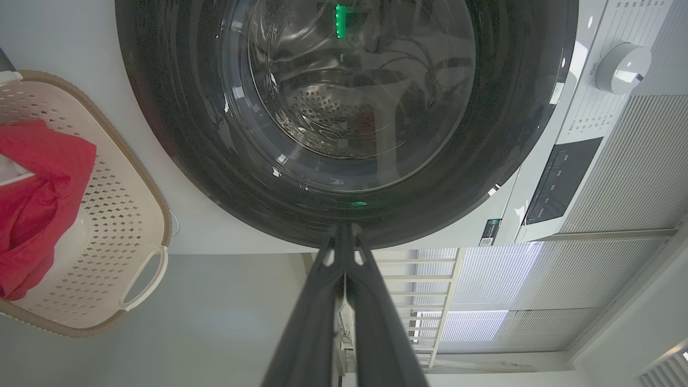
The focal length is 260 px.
foreground pick, point x=56, y=125 vs the cream basket seen at x=123, y=215: Point x=56, y=125.
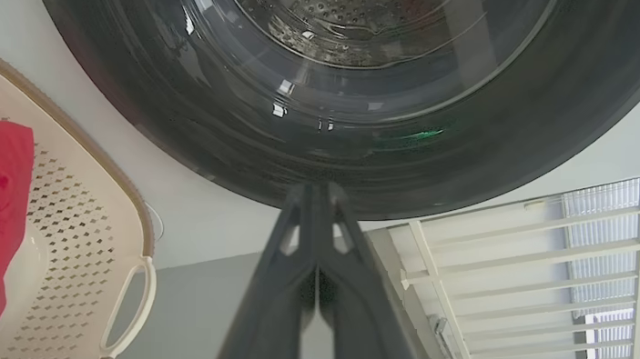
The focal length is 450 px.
foreground pick, the door seen at x=96, y=33 vs the white railing seen at x=551, y=278: The door.
